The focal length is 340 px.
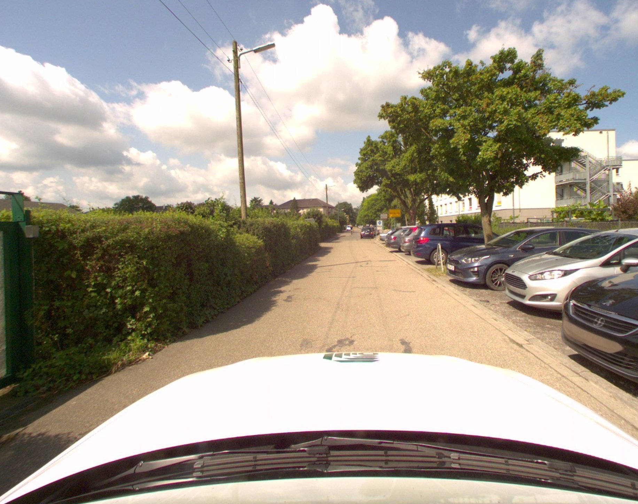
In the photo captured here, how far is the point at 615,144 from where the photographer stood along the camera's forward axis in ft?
117

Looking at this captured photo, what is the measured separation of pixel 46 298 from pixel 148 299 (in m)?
1.04

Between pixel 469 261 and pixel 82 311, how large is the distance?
7426mm

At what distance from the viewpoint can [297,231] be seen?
1566 cm

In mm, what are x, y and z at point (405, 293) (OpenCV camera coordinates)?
(2007, 926, 7622)

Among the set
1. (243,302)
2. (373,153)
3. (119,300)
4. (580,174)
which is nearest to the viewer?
(119,300)

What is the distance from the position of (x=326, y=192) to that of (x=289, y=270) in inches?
1414

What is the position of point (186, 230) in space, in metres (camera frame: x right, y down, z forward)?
(-1.98, -0.34, 5.31)

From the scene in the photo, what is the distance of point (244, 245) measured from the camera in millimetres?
8571

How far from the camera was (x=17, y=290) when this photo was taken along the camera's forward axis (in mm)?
4022

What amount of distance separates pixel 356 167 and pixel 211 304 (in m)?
23.4

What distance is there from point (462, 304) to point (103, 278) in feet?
19.0

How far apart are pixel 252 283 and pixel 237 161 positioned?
4.37m

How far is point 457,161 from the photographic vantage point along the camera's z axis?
995cm

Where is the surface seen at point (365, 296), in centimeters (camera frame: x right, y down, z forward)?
(106, 96, 752)

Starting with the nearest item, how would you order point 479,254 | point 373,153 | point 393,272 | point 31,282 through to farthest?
point 31,282, point 479,254, point 393,272, point 373,153

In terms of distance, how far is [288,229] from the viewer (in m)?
13.0

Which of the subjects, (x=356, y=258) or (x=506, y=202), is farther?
(x=506, y=202)

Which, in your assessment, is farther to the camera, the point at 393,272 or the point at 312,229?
the point at 312,229

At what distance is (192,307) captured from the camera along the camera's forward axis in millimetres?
5718

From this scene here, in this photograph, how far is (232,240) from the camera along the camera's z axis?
738cm

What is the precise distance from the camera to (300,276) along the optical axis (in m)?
10.8

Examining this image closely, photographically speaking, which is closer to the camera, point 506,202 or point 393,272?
point 393,272
